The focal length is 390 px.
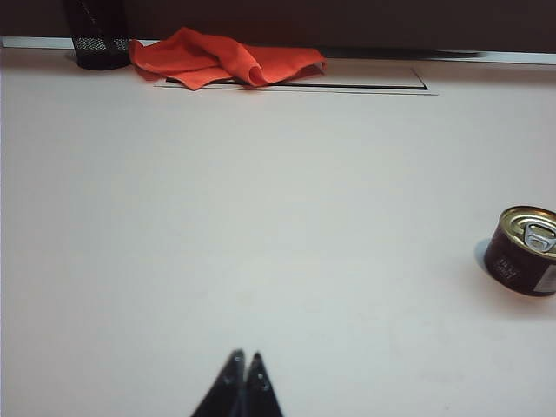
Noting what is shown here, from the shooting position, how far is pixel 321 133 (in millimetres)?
452

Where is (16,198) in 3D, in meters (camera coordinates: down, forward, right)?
(-0.009, 0.337, -0.229)

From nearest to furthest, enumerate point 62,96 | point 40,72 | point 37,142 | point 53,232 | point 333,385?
point 333,385 < point 53,232 < point 37,142 < point 62,96 < point 40,72

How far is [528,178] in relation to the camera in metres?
0.389

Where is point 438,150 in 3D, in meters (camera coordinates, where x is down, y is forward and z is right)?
(-0.064, 0.427, 0.165)

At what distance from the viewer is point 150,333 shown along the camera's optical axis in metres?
0.237

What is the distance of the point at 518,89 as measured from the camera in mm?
584

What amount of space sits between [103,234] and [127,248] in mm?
26

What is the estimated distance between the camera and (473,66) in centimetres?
66.0

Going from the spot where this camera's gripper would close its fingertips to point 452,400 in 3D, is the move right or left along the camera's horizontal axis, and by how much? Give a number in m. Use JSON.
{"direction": "right", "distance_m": 0.098}

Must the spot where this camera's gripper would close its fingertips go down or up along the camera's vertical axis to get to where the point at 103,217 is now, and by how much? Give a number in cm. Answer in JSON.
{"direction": "up", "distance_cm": 3.1}

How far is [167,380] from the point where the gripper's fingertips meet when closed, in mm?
142

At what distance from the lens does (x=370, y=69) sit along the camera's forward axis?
635 millimetres

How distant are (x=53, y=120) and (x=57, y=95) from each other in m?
0.075

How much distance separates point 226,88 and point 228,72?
4.0 cm

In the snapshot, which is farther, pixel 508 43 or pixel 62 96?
pixel 508 43

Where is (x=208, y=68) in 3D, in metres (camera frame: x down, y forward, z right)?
(-0.211, 0.591, -0.114)

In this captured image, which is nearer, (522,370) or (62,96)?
(522,370)

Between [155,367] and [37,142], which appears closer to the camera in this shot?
[155,367]

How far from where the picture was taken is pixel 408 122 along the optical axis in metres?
0.483

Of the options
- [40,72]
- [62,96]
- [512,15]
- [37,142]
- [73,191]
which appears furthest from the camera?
[512,15]

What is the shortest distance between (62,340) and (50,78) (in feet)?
1.513

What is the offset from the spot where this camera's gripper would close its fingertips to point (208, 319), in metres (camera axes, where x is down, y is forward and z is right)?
(0.031, 0.152, -0.039)

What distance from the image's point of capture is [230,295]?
26.1 cm

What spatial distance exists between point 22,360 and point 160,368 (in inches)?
3.07

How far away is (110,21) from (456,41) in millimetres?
538

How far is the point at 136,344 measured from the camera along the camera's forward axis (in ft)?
0.757
